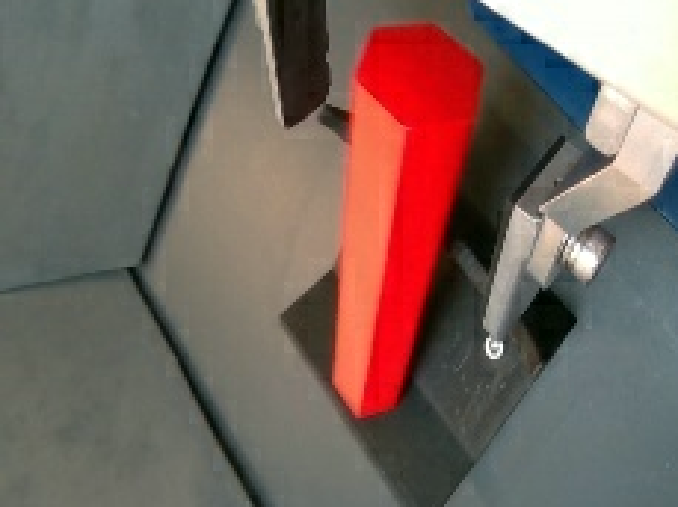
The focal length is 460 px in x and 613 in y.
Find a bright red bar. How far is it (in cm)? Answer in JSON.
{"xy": [415, 87], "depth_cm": 13.4}
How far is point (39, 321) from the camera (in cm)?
38.9
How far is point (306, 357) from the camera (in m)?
0.26
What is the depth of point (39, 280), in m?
0.40
